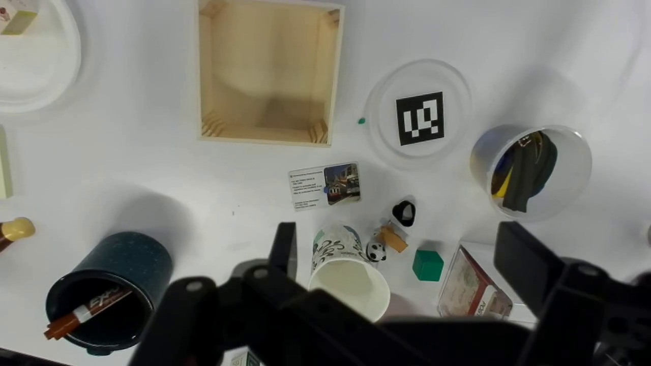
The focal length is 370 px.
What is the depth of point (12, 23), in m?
0.346
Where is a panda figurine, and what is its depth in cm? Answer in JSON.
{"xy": [376, 249], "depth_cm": 48.5}
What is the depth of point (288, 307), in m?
0.091
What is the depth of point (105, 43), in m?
0.380
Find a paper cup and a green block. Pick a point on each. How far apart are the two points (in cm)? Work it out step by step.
Paper cup: at (347, 276), depth ~ 47.9 cm
Green block: at (428, 261), depth ~ 49.2 cm
Offset in the image plane ~ 10.9 cm
Depth offset = 49.2 - 47.9 = 1.3 cm
Total distance = sqrt(offset in the image plane**2 + depth offset**2) = sqrt(10.9**2 + 1.3**2) = 11.0 cm
